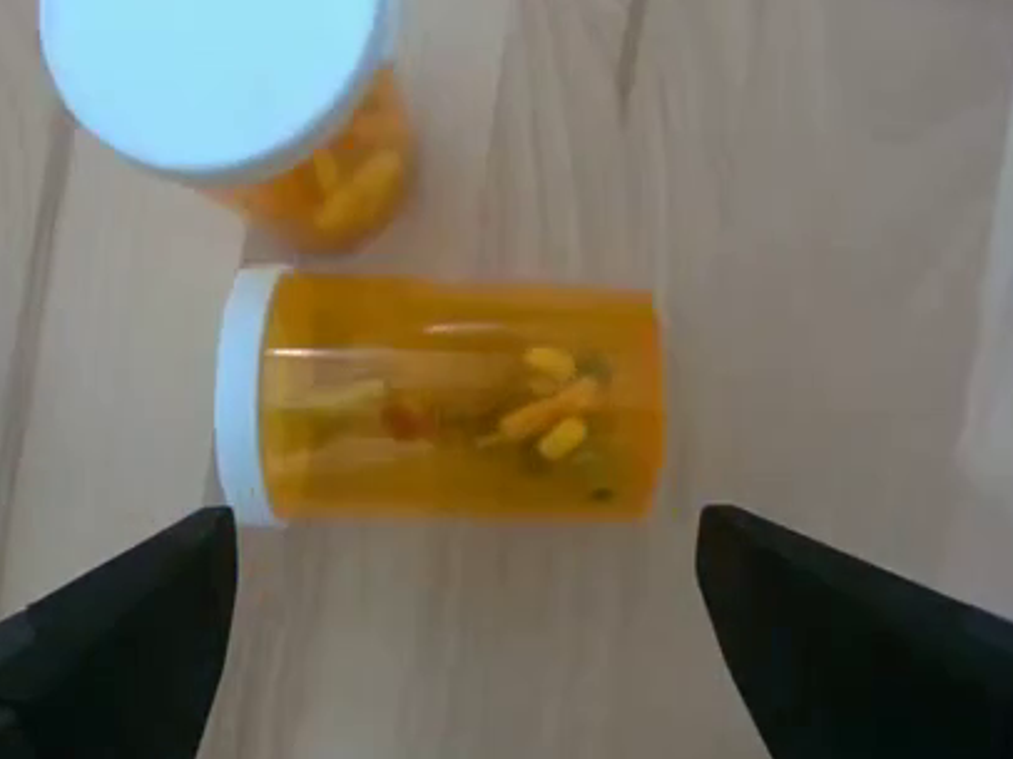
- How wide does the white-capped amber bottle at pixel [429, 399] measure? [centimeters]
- Maybe 3.7 cm.
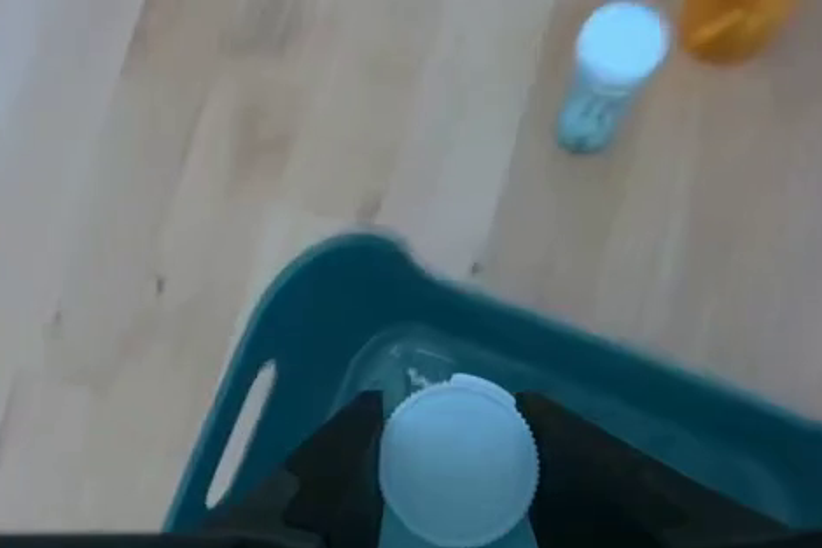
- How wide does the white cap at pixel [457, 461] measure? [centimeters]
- Maybe 2.6 cm.
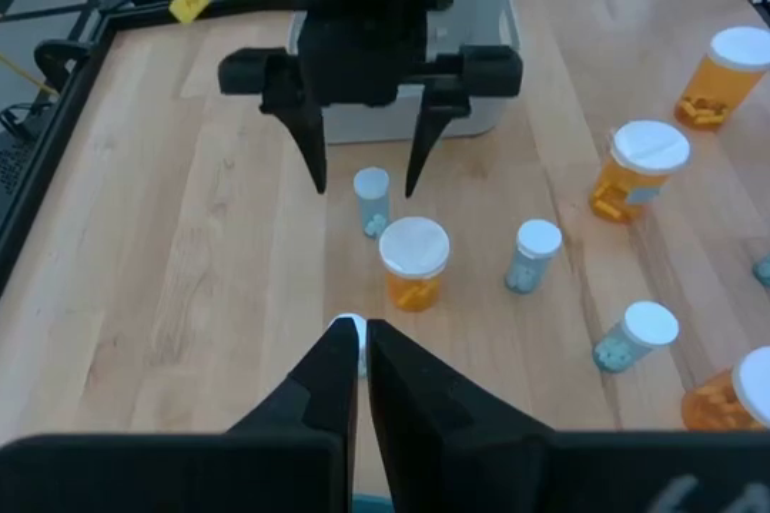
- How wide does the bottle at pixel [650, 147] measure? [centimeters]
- Maybe 4.8 cm.
